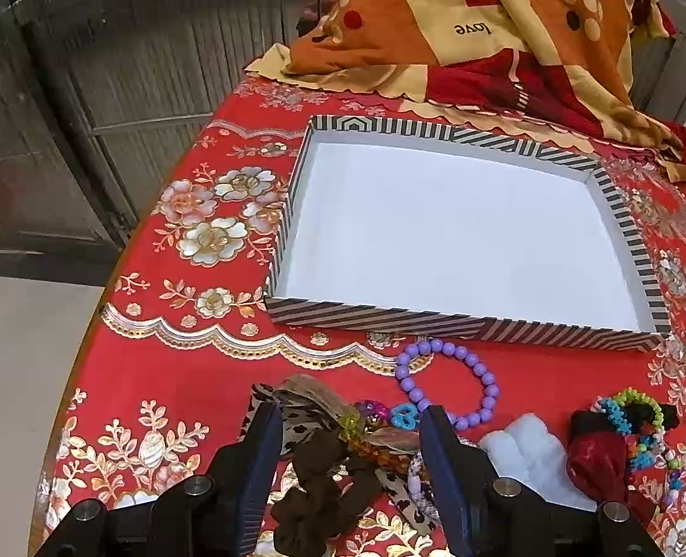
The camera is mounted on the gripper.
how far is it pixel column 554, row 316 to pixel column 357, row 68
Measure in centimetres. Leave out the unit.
41.8
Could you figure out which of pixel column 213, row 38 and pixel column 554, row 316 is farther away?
pixel column 213, row 38
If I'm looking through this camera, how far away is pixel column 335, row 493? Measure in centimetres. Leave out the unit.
19.5
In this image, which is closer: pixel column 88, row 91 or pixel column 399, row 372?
pixel column 399, row 372
